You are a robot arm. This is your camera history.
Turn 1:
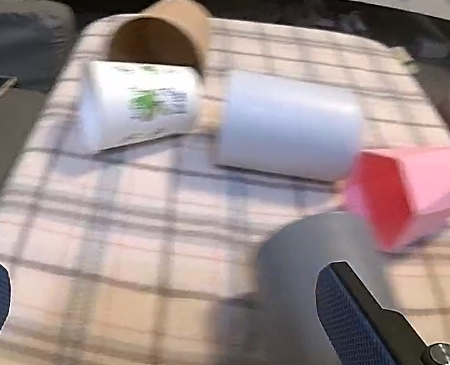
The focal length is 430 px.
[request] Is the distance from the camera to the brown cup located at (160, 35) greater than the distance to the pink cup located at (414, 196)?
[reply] Yes
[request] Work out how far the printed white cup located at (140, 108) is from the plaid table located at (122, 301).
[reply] 13.4 centimeters
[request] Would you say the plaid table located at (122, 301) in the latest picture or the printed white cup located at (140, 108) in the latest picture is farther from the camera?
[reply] The printed white cup
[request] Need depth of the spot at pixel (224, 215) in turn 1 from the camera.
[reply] 29.5 centimeters
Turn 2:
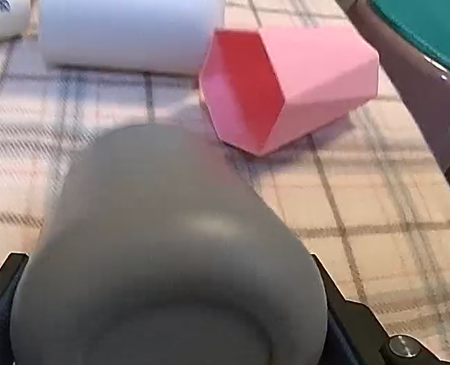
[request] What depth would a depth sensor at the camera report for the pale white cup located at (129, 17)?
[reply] 21.6 centimeters
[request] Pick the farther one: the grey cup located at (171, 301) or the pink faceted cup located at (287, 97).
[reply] The pink faceted cup
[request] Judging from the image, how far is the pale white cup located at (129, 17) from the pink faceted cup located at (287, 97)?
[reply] 9.7 centimeters
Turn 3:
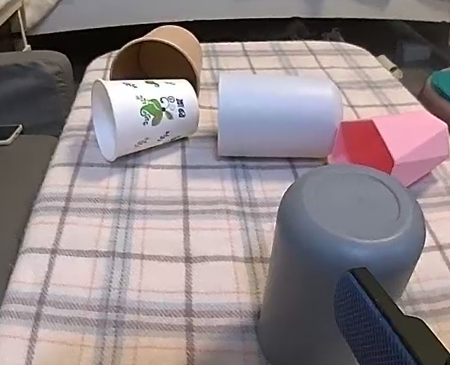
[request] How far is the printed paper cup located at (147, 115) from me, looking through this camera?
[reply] 34.6 centimeters
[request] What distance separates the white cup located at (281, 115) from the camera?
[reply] 33.7 centimeters
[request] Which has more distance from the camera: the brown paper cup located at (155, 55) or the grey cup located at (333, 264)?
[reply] The brown paper cup
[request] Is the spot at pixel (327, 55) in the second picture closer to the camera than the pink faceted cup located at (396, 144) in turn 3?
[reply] Yes
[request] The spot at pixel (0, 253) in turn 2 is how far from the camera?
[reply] 17.1 centimeters
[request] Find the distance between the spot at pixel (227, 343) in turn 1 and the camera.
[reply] 22.7 centimeters
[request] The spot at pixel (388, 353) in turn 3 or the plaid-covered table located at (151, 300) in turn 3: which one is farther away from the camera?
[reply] The plaid-covered table located at (151, 300) in turn 3
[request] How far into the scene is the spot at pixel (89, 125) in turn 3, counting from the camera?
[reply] 41.8 centimeters
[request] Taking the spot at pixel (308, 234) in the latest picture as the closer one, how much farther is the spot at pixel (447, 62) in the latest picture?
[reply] 157.8 centimeters
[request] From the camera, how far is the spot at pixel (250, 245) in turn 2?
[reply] 8.2 centimeters
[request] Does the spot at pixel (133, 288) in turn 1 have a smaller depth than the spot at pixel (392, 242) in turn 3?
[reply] No
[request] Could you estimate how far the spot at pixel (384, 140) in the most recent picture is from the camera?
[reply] 29.4 centimeters
